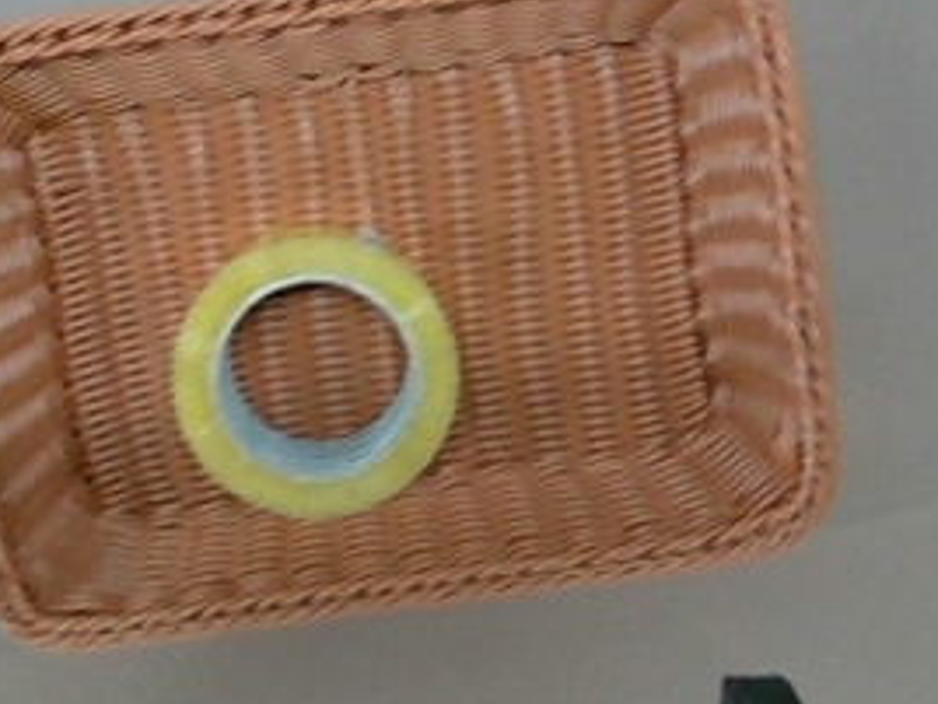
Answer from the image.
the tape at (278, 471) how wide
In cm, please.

11.0 cm.

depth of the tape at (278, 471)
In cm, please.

53.9 cm.

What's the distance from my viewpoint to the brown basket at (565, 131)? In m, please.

0.581 m.

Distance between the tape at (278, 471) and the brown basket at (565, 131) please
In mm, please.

186 mm.

